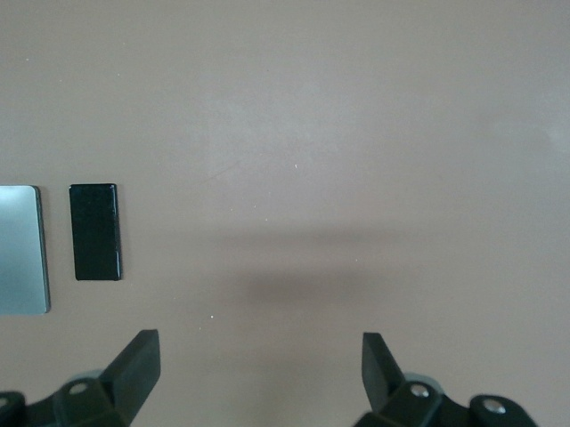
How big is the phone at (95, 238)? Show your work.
Real size ≈ 15.7 cm
Edges: (92, 184), (99, 279)
Apparent size = √((99 - 92)² + (279 - 184)²) = 95 px
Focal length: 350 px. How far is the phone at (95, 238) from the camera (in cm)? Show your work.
Depth = focal length · real size / apparent size = 350 · 15.7 / 95 = 57.8 cm
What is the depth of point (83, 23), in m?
0.52
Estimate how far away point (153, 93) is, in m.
0.53
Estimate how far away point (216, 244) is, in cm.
56.1
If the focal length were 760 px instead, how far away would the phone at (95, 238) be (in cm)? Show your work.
Depth = focal length · real size / apparent size = 760 · 15.7 / 95 = 125.6 cm
